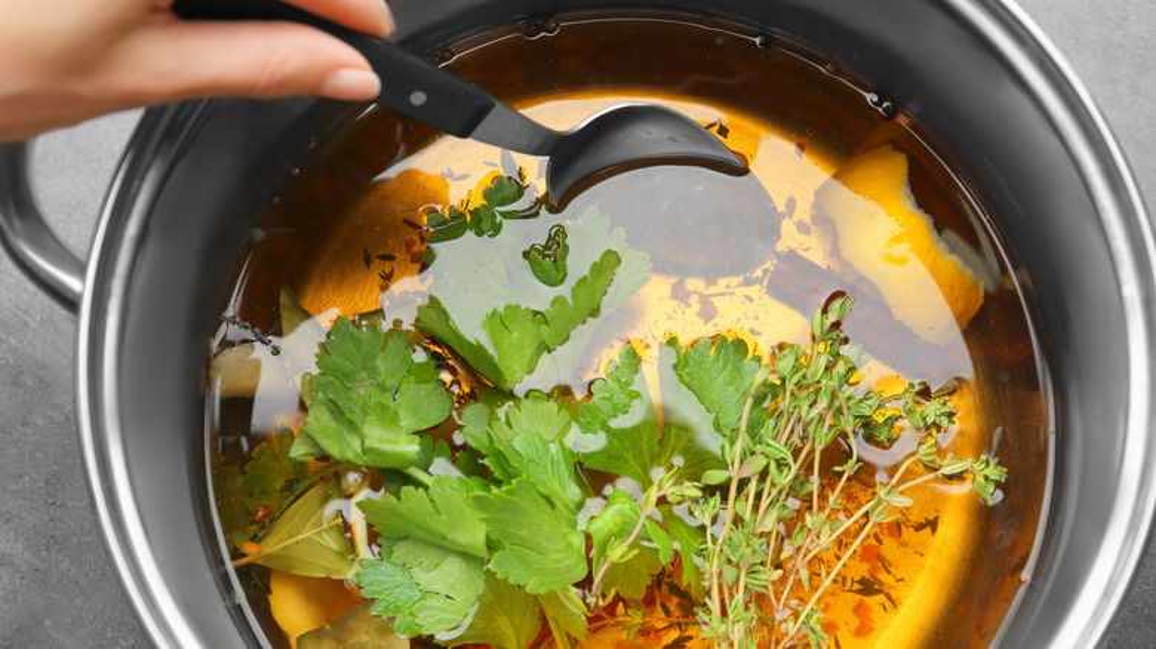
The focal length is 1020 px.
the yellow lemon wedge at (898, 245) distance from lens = 0.265m.
